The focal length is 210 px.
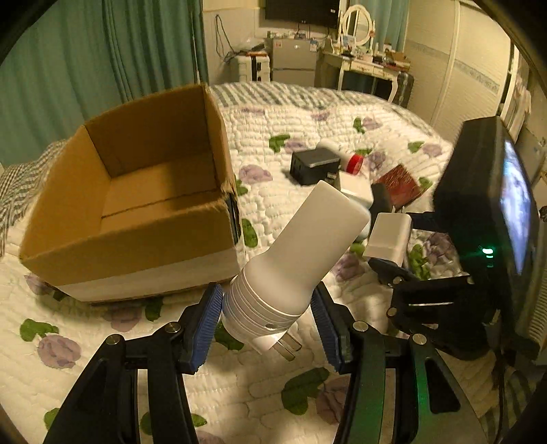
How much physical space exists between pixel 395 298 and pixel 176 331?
0.167 metres

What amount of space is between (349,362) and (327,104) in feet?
1.794

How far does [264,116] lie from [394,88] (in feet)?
7.312

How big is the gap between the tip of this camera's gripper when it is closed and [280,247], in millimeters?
38

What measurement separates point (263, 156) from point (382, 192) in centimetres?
19.7

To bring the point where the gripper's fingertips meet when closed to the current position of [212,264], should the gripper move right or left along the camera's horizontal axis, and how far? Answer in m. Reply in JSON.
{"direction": "left", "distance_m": 0.035}

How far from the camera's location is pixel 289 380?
15.8 cm

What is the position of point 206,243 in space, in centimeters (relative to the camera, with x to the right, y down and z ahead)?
(-3.3, 0.6, 11.8)

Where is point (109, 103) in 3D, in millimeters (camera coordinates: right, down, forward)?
(-1376, -1157, 1216)

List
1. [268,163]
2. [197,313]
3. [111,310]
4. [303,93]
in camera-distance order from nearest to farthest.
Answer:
[197,313] < [111,310] < [268,163] < [303,93]

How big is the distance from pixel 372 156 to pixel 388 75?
80.86 inches

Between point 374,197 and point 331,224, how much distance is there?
23.5 cm

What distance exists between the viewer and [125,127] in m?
0.216

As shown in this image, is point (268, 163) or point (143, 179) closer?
point (143, 179)

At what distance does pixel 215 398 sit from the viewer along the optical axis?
146 millimetres

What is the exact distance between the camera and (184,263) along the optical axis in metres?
0.128

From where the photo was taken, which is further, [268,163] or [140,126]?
[268,163]

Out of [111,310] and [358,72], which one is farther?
[358,72]

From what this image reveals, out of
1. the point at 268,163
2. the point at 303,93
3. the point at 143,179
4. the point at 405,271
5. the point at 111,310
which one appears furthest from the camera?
the point at 303,93

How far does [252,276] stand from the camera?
10.3 centimetres

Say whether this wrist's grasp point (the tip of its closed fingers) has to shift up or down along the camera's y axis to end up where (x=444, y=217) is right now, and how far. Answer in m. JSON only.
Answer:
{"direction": "up", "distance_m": 0.042}

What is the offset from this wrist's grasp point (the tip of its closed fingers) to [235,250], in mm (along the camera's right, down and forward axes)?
(-18, -24, 1)

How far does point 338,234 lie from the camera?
0.310 ft

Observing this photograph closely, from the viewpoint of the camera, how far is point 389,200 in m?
0.273

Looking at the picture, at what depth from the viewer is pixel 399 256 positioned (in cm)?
18.1

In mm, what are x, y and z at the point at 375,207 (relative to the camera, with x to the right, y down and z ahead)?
(160, -39, 275)

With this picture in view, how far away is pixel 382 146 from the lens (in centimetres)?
34.2
